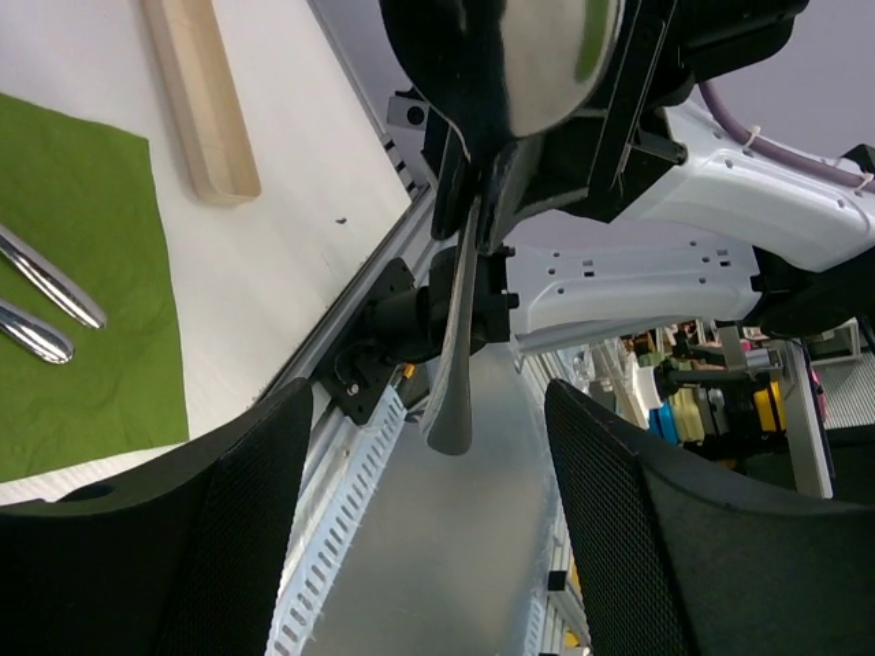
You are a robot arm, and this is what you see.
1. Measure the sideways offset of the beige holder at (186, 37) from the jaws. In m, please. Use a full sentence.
In the left-right direction, the beige holder at (186, 37) is displaced from the claw by 0.185m left.
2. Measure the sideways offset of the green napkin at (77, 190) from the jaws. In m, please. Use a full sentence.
In the left-right direction, the green napkin at (77, 190) is displaced from the claw by 0.205m left.
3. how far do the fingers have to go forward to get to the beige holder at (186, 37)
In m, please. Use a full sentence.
The remaining forward travel before the fingers are even with the beige holder at (186, 37) is 0.349m.
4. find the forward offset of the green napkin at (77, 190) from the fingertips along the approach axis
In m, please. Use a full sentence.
The gripper's remaining advance to be level with the green napkin at (77, 190) is 0.180m.
